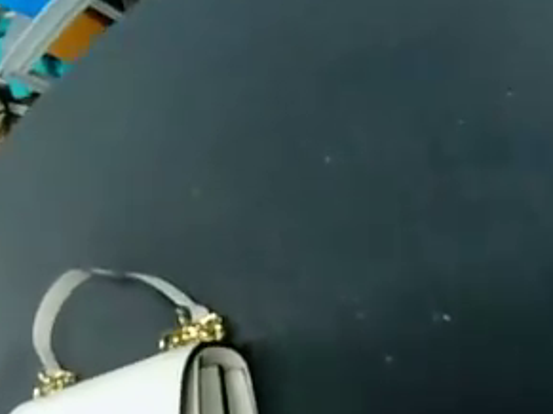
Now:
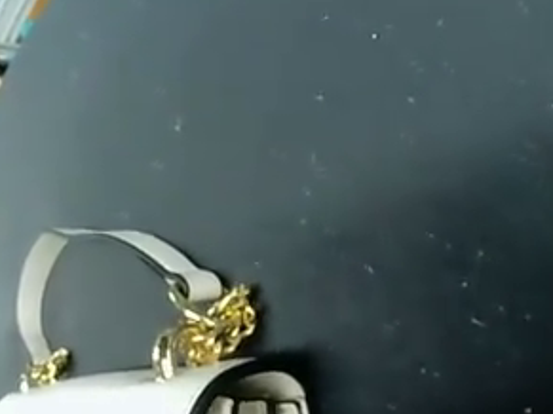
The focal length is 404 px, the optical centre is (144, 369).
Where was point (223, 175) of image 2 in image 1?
[218, 237]
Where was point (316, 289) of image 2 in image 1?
[268, 308]
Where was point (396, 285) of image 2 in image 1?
[313, 307]
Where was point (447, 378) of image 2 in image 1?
[339, 355]
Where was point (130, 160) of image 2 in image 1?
[150, 214]
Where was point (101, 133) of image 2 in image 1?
[127, 189]
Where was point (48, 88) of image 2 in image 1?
[77, 138]
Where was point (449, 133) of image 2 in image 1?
[353, 226]
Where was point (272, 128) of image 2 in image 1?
[254, 212]
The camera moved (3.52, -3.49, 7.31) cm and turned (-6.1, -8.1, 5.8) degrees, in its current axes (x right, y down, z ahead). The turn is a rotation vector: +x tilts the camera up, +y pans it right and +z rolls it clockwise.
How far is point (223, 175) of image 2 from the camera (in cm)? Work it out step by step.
Same point in image 1: (218, 237)
Lens distortion: too large to triangulate
Depth ≈ 13.0 cm
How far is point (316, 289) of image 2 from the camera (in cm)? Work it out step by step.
Same point in image 1: (268, 308)
Lens distortion: too large to triangulate
Depth ≈ 10.6 cm
